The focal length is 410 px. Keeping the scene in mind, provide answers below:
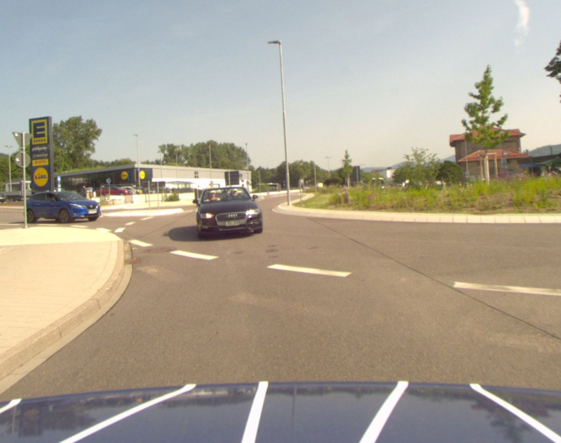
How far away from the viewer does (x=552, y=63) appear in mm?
42411

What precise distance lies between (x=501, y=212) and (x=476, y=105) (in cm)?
768

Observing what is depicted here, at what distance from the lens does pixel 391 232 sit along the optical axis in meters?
11.2

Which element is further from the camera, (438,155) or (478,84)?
(438,155)

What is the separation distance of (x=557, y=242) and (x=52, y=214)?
66.4 ft

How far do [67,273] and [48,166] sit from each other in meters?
36.0

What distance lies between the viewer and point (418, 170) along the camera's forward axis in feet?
83.6

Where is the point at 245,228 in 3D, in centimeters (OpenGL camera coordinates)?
(-94, -15, -1079)

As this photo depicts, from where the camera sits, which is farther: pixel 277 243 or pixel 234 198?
pixel 234 198

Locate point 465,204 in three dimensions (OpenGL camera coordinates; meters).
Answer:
(6.71, 0.69, -15.42)

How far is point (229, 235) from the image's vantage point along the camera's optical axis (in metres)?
10.7

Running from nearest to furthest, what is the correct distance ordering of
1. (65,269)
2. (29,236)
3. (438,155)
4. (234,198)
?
(65,269) < (234,198) < (29,236) < (438,155)

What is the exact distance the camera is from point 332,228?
12190 mm

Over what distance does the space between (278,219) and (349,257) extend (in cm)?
790

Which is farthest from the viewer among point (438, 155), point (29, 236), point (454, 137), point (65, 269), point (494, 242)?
point (454, 137)

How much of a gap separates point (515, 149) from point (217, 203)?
238 feet

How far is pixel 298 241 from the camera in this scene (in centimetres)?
1056

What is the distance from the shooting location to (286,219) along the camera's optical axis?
51.3ft

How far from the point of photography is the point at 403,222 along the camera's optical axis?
41.1 ft

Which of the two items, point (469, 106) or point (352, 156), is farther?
point (352, 156)

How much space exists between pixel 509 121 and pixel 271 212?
12.3 meters

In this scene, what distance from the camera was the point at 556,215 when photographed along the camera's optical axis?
44.3ft

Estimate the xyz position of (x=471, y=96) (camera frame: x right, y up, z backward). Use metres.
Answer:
(9.37, 6.20, -20.21)
